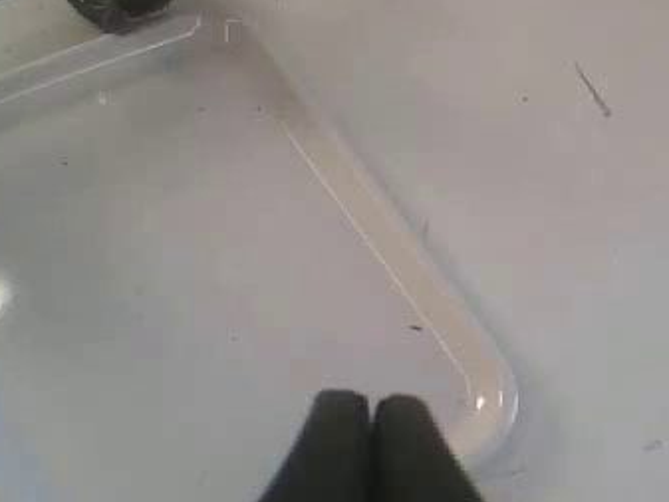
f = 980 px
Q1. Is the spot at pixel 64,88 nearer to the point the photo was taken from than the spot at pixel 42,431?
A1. nope

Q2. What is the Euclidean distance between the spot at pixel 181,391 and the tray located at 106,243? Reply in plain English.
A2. It's about 8.1 cm.

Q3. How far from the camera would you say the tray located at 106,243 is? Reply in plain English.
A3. Approximately 44.5 cm.

